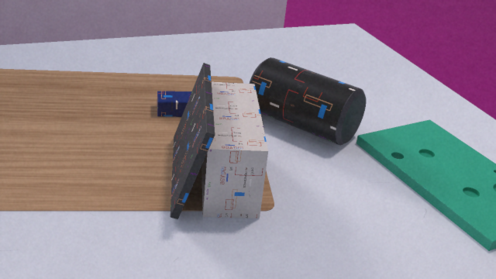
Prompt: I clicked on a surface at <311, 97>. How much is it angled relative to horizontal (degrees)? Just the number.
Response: 53

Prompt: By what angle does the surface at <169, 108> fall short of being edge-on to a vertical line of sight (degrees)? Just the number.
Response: 0

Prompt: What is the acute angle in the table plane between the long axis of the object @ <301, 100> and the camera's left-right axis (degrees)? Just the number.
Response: 34

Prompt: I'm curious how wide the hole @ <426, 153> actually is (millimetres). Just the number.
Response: 17

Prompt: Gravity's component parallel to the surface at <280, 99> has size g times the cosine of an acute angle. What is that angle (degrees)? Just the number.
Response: 13

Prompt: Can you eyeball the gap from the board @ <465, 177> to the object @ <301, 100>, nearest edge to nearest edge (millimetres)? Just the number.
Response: 5

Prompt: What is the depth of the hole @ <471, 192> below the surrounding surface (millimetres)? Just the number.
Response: 4

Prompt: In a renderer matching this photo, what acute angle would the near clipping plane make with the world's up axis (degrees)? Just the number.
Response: 31

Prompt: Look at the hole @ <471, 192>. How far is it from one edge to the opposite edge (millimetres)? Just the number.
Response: 17

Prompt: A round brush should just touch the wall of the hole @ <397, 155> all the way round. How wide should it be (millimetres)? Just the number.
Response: 14

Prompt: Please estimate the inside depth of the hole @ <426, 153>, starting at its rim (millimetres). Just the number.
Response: 4

